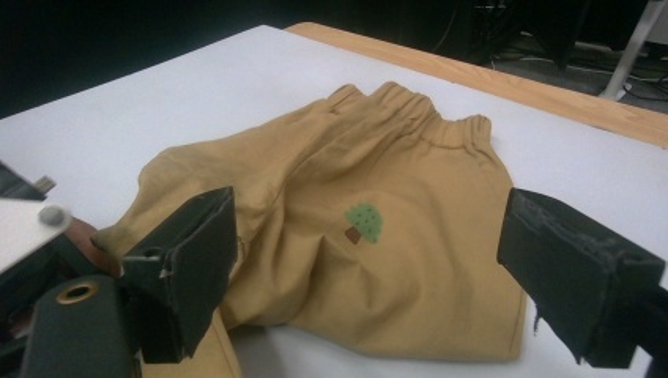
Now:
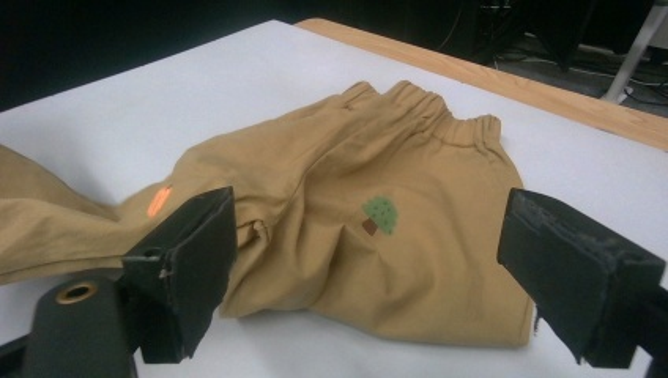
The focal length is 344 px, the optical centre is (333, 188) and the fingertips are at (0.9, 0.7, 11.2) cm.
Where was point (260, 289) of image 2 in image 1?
[238, 304]
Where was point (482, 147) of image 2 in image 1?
[472, 148]
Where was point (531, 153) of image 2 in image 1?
[524, 153]
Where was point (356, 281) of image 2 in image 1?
[337, 293]
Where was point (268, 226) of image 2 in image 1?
[245, 241]
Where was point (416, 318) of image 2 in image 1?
[400, 333]
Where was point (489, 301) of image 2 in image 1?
[477, 312]
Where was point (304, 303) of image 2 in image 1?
[284, 317]
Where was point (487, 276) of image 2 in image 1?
[476, 285]
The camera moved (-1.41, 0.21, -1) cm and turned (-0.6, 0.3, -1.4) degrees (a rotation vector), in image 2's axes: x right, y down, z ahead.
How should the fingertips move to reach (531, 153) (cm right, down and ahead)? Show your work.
Same point in image 1: (524, 153)
Lens distortion: small
Corrected for the turn = (524, 153) rotated by (0.6, -0.3, 1.4) degrees = (523, 154)
Parallax in x = 523 - 531 = -8 px, too small to triangulate
Depth ≈ 30.8 cm
Right of the camera ≈ 17.9 cm
Down from the camera ≈ -3.2 cm
From the fingertips = (right, down, depth) - fingertips = (17.9, -3.2, 30.8) - (0.9, 0.7, 11.2) = (17.0, -3.9, 19.6) cm
Is that point where the fingertips would close? no
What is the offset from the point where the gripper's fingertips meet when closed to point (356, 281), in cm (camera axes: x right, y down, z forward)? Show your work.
Same point in image 1: (337, 293)
Lens distortion: small
Corrected for the turn = (337, 293) rotated by (0.6, -0.3, 1.4) degrees = (333, 289)
Parallax in x = 333 - 356 = -23 px
Pixels from centre = 333 - 333 = 0 px
Depth = (focal length * move right - pixels from centre * move ahead) / parallax = (344 * (-1.41) - 0 * (-1)) / (-23) = (-485.04 - 0) / (-23) = -485.04 / (-23) = 21.1 cm
Right of the camera = (x - centre x) * depth / focal length = (356 - 333) * 21.1 / 344 = 1.4 cm
Down from the camera = (y - centre y) * depth / focal length = (281 - 188) * 21.1 / 344 = 5.7 cm
From the fingertips = (right, down, depth) - fingertips = (1.4, 5.7, 21.1) - (0.9, 0.7, 11.2) = (0.5, 5.0, 9.9) cm
Is that point where the fingertips would close? no
